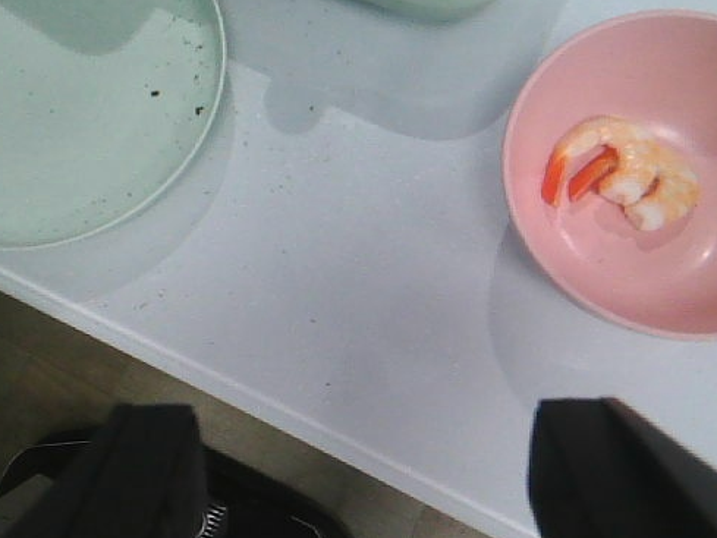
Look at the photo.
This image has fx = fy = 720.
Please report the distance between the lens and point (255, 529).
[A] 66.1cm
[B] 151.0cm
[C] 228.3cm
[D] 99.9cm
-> D
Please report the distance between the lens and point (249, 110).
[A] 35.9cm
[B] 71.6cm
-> A
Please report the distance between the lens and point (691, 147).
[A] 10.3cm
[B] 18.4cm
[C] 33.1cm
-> C
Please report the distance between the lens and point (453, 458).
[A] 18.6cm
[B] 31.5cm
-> B
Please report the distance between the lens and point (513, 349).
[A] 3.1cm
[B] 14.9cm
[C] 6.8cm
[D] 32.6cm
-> D
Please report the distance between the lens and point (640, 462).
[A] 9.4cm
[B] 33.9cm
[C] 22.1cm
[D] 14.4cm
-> A
